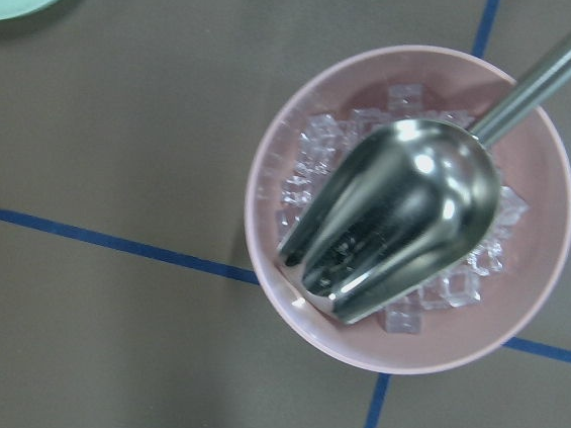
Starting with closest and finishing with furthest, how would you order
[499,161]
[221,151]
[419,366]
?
1. [419,366]
2. [499,161]
3. [221,151]

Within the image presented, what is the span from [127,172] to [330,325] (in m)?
0.199

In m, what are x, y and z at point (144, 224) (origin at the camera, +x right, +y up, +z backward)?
(-0.114, -0.008, -0.376)

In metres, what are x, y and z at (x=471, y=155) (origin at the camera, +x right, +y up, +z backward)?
(0.111, 0.035, -0.282)

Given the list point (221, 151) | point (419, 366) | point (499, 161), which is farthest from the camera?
point (221, 151)

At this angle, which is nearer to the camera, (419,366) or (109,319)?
(419,366)

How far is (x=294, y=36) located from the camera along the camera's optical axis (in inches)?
14.69

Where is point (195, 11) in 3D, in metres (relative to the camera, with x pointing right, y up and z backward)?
(-0.071, 0.160, -0.369)

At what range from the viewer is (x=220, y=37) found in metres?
0.371

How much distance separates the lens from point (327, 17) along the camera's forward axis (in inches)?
14.71

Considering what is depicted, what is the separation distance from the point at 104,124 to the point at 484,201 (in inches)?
11.24

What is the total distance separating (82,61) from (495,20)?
1.090 ft

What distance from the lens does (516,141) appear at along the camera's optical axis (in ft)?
1.036

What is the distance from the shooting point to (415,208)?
29.6 centimetres

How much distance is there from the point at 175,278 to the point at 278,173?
0.126 metres

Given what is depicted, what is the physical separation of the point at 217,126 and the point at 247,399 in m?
0.224

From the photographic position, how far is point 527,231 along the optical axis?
12.80 inches

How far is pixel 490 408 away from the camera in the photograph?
0.394 m

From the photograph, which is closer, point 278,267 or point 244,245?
point 278,267

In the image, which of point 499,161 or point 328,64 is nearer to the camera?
point 499,161

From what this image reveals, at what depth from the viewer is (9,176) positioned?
36.9cm

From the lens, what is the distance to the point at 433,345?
1.034 ft

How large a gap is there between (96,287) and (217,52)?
21.4 cm
